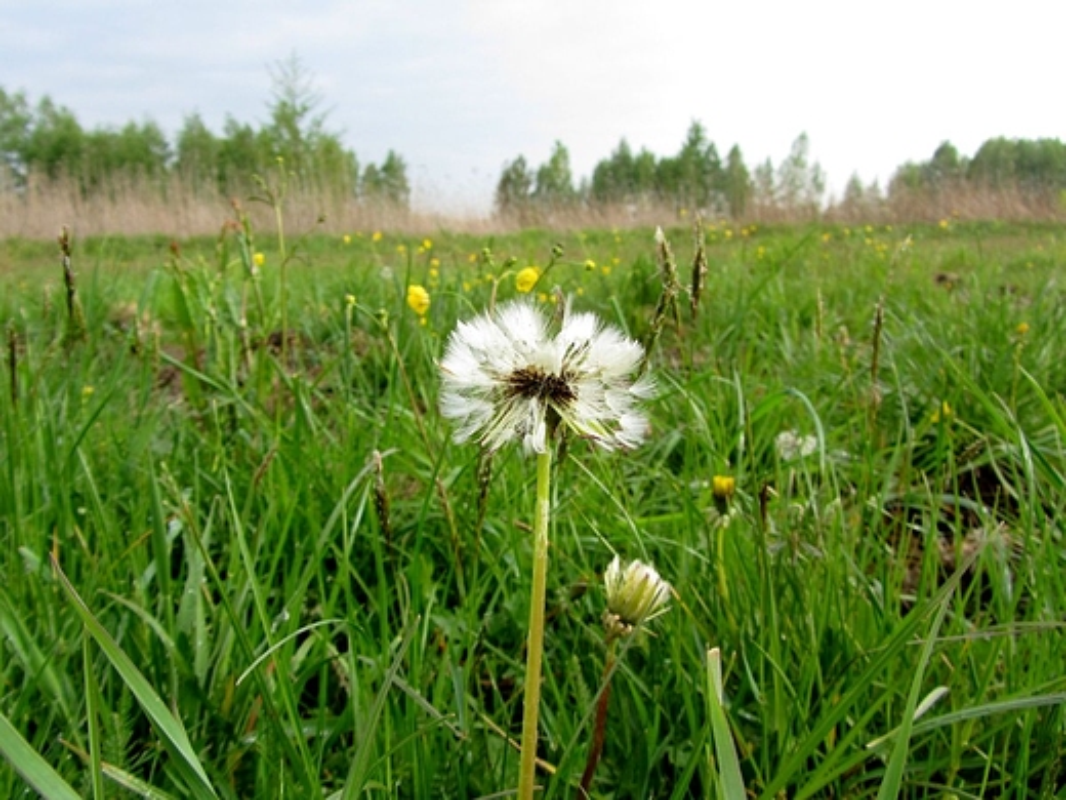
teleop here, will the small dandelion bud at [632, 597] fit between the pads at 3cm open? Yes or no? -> Yes.
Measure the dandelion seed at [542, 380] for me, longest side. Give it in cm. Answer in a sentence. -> From one end to the other, the dandelion seed at [542, 380] is roughly 5.0cm.
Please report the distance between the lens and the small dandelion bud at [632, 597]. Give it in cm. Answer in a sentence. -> The range from the camera to the small dandelion bud at [632, 597] is 29.0cm.
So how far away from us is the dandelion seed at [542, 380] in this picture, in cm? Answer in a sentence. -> From the viewpoint of this photo, the dandelion seed at [542, 380] is 28.8cm away.
